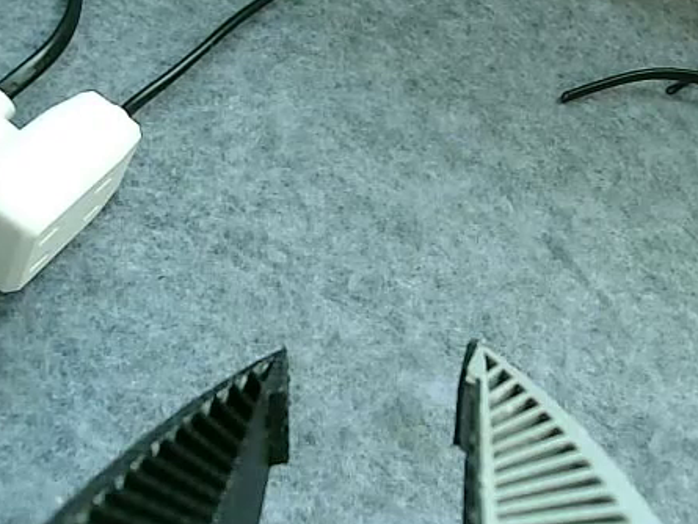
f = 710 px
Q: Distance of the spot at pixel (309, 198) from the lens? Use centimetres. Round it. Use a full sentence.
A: The spot at pixel (309, 198) has a depth from the camera of 22 cm.
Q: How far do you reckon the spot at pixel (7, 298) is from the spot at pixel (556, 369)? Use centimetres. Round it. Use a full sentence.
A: As the crow flies, the spot at pixel (7, 298) to the spot at pixel (556, 369) is 16 cm.
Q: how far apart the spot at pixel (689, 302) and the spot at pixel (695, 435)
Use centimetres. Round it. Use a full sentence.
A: The distance from the spot at pixel (689, 302) to the spot at pixel (695, 435) is 5 cm.
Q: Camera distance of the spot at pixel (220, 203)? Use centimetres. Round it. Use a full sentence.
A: The picture puts the spot at pixel (220, 203) at a depth of 21 cm.
